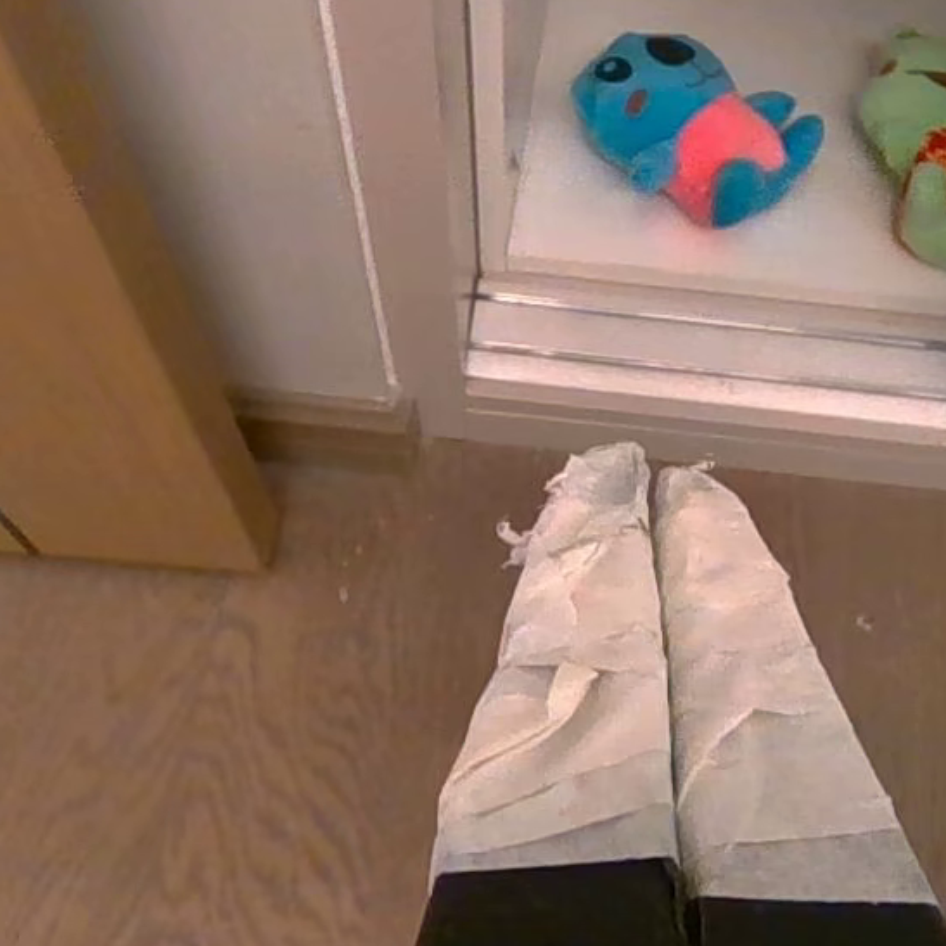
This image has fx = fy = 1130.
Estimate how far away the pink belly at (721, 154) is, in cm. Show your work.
Actual size ≈ 8.3 cm
Edge pixels: (673, 199), (762, 117)
Apparent size = √((762 - 673)² + (199 - 117)²) = 121 px
Depth = focal length × actual size / apparent size = 1130 × 8.3 / 121 = 77.5 cm
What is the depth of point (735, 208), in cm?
78.3
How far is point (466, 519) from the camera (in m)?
0.83
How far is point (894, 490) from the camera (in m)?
0.84
